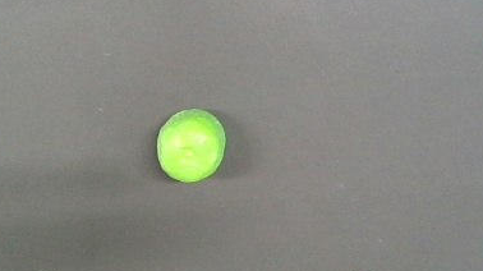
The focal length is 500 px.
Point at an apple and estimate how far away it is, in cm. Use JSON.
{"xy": [191, 146], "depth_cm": 49.8}
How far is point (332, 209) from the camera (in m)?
0.588
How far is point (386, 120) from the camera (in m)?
0.574
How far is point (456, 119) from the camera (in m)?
0.575
